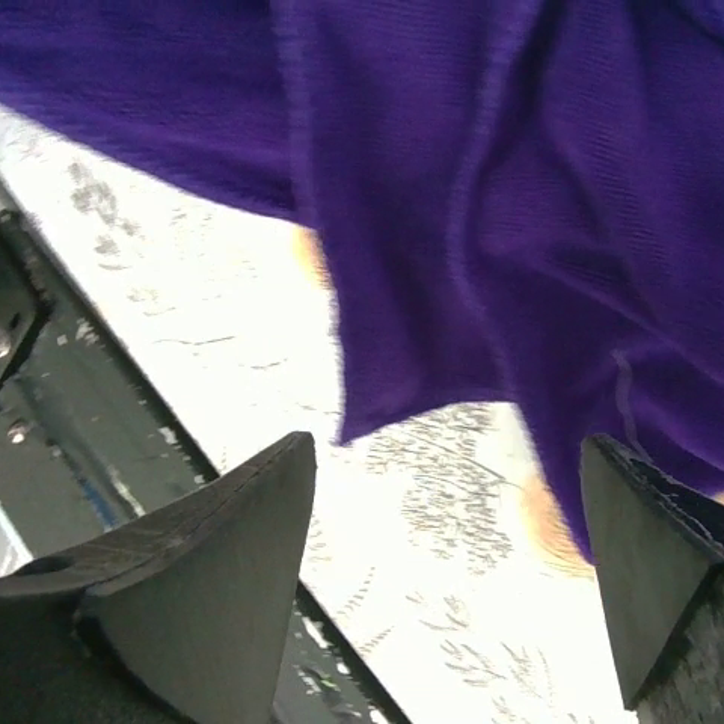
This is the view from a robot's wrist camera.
- TCP to the purple towel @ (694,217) along tool axis: 5.9 cm
- left/right shift for the purple towel: 6.5 cm right
